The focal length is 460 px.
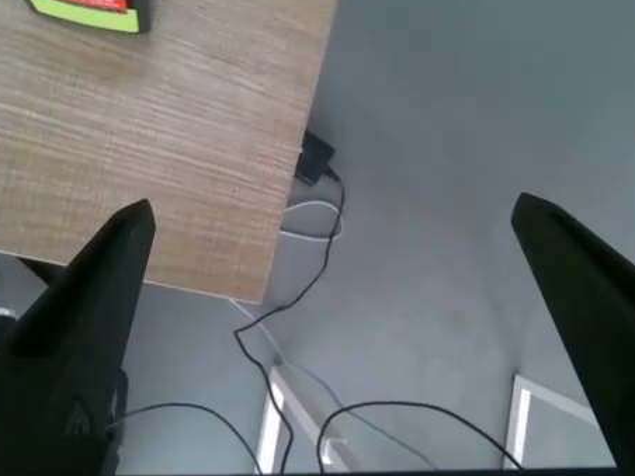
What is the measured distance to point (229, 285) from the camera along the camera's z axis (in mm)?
277

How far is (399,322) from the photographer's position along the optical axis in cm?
112.3

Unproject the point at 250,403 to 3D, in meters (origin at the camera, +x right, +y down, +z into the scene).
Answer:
(-0.153, 0.375, 1.032)

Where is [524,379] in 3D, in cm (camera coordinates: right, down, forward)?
(56.1, 38.6, 127.3)

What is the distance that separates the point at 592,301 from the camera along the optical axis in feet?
0.300

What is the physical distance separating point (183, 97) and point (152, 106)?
1.8 centimetres

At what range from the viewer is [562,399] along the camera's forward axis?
1322 mm

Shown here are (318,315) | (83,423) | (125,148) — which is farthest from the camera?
(318,315)

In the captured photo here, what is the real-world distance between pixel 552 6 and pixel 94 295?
1.459m

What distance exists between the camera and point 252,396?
103.3 centimetres

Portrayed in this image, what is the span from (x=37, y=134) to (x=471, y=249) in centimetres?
109.6

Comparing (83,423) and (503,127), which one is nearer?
(83,423)

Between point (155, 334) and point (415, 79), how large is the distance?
0.837 m

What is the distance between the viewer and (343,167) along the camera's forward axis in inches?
41.62

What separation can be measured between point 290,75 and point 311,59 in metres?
0.020

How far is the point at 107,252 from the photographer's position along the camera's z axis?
9.5cm

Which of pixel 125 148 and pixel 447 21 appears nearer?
pixel 125 148

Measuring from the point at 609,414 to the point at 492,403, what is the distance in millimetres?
1290

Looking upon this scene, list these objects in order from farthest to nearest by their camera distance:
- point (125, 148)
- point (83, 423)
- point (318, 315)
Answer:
1. point (318, 315)
2. point (125, 148)
3. point (83, 423)

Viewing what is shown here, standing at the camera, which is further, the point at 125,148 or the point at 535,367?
the point at 535,367

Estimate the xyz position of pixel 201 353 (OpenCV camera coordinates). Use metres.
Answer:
(-0.255, 0.252, 0.992)

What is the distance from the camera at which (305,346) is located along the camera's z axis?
1039 millimetres

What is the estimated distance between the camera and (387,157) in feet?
3.588
